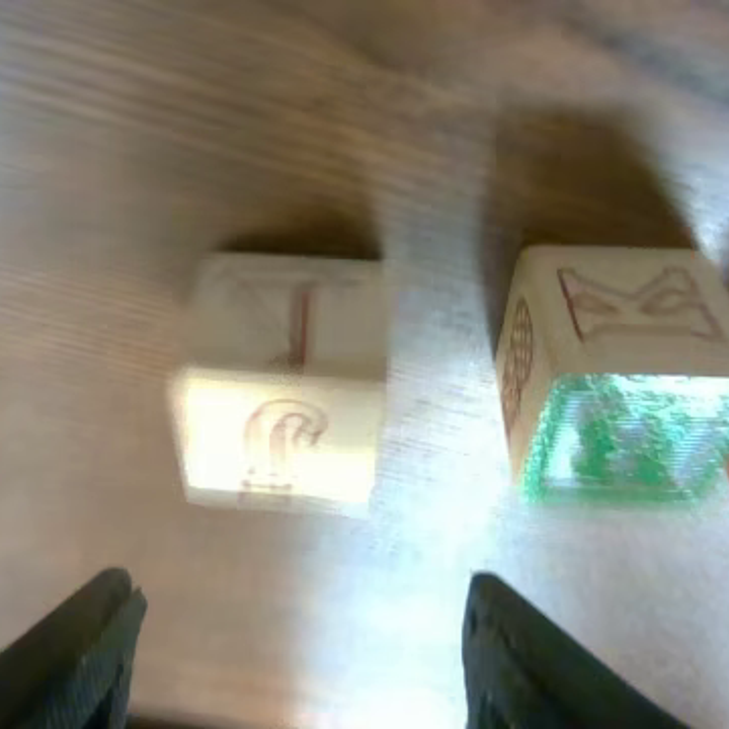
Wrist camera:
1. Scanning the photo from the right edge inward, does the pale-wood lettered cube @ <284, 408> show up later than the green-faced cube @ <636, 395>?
yes
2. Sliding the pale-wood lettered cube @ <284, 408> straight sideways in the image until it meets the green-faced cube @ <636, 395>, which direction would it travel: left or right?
right
